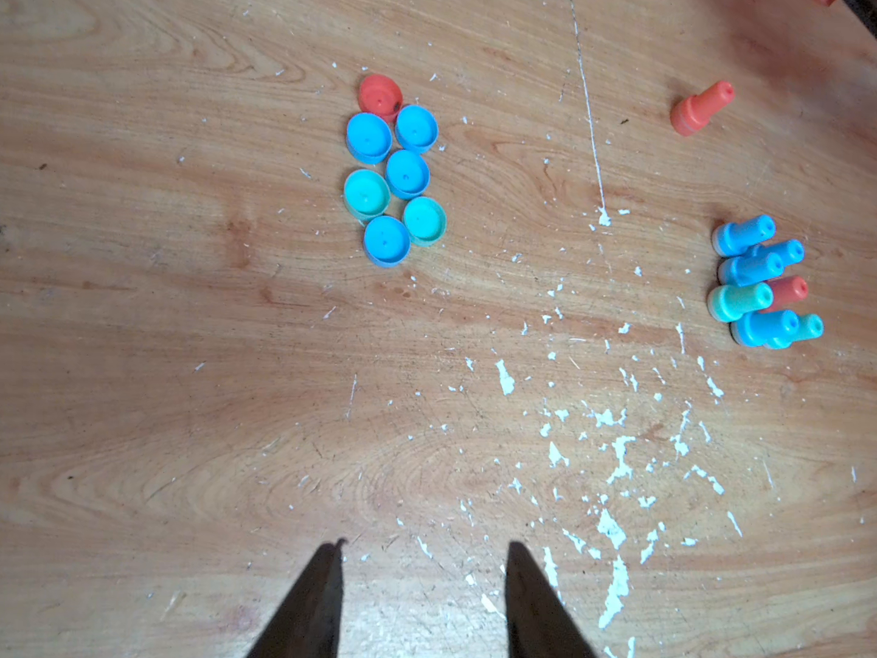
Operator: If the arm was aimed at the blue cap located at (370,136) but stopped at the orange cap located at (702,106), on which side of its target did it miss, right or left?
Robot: right
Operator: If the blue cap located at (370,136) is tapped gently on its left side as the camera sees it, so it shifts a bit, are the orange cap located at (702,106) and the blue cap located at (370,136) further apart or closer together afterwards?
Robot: closer together
